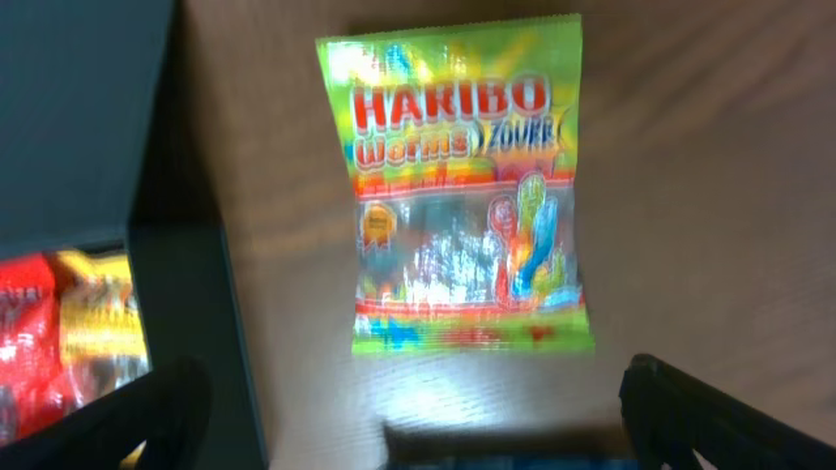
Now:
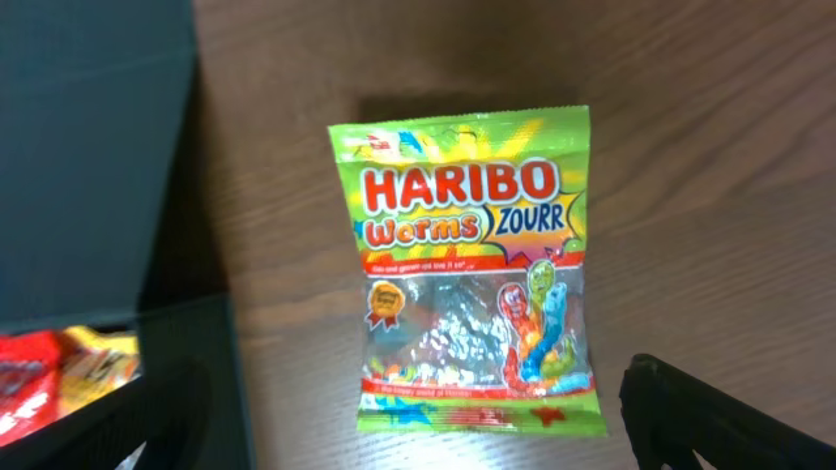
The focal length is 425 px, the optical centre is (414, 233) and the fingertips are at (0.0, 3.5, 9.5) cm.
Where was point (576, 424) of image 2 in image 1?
[566, 342]
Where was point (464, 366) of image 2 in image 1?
[455, 282]
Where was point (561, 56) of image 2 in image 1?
out of view
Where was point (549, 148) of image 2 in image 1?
[540, 61]
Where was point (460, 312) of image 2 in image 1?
[450, 229]
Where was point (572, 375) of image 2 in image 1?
[563, 291]
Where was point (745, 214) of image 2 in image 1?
[738, 131]
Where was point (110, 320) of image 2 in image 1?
[100, 241]
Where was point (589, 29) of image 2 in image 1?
out of view
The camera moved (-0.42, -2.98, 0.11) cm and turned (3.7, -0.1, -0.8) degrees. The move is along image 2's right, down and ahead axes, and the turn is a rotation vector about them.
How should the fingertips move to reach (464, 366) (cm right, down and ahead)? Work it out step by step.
Same point in image 1: (455, 282)
Lens distortion: small
With the camera's turn undone = (455, 282) rotated by (-3.7, 0.1, 0.8) degrees = (455, 311)
Parallax in y = 311 - 366 = -55 px
Pixels from centre = 311 - 233 = 78 px
Depth = (focal length * move down - pixels from centre * move ahead) / parallax = (425 * (-2.98) - 78 * 0.11) / (-55) = (-1266.5 - 8.58) / (-55) = -1275.08 / (-55) = 23.2 cm
Right of the camera = (x - centre x) * depth / focal length = (464 - 414) * 23.2 / 425 = 2.7 cm
Down from the camera = (y - centre y) * depth / focal length = (366 - 233) * 23.2 / 425 = 7.3 cm
Offset = (right, down, depth) - fingertips = (2.7, 7.3, 23.2) - (0.0, 3.5, 9.5) = (2.7, 3.8, 13.7) cm
Between the fingers? no
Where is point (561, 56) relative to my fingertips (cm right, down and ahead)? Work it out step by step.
Same point in image 1: out of view, so can't triangulate
Estimated depth ~ 24.7 cm
Right of the camera = (x - centre x) * depth / focal length = (561 - 414) * 24.7 / 425 = 8.5 cm
Down from the camera = (y - centre y) * depth / focal length = (56 - 233) * 24.7 / 425 = -10.3 cm
Offset = (right, down, depth) - fingertips = (8.5, -10.3, 24.7) - (0.0, 3.5, 9.5) = (8.5, -13.8, 15.2) cm
Between the fingers? no
